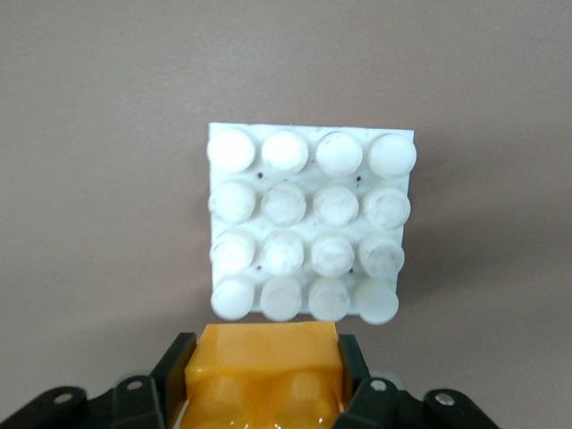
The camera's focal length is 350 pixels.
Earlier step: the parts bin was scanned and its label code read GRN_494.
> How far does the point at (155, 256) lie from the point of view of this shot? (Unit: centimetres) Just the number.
24.0
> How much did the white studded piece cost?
I can't tell what the white studded piece cost from a photo.
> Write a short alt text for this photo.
A black gripper with a glossy orange block between its fingers, in front of a white studded piece on a plain brownish-grey surface.
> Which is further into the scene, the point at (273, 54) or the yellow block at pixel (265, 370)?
point at (273, 54)
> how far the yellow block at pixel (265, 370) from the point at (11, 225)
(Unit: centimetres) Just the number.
21.2
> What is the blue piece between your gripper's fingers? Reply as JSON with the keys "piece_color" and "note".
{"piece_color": "orange", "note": "The piece between the gripper's fingers is not blue; it is a shiny orange block."}
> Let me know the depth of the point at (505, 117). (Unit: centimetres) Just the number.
21.9
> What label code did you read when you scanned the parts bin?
The parts bin's label code was GRN_494.
